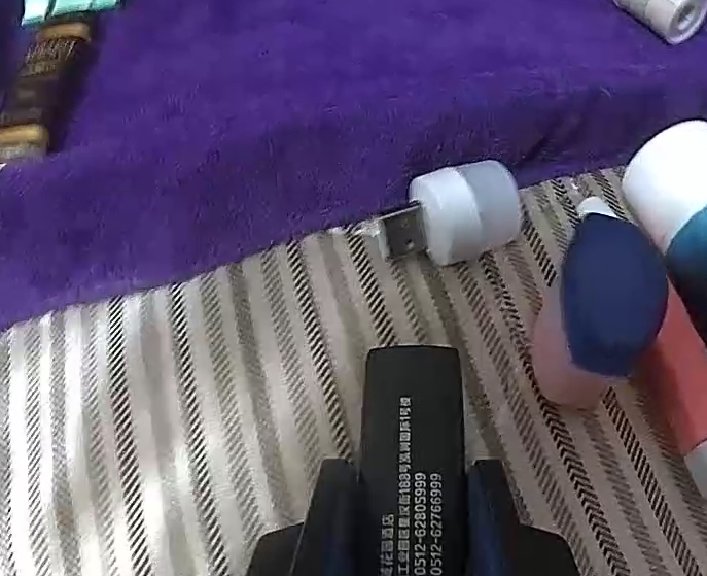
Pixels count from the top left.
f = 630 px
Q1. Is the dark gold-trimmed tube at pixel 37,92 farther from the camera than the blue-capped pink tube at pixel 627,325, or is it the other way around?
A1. Farther: the dark gold-trimmed tube

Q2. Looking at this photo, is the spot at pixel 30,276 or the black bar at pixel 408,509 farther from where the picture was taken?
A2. The spot at pixel 30,276, by depth.

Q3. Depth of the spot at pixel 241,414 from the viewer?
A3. The depth is 0.136 m.

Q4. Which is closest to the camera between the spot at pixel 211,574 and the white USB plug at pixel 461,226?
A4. Looks like the spot at pixel 211,574.

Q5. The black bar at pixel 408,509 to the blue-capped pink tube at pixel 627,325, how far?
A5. The distance is about 0.055 m.

